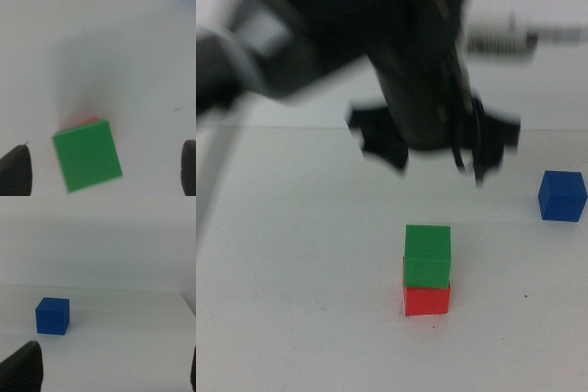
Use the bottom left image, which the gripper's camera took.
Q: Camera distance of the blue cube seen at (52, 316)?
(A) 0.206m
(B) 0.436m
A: (B)
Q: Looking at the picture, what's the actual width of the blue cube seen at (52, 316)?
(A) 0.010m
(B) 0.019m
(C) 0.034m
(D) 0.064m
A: (D)
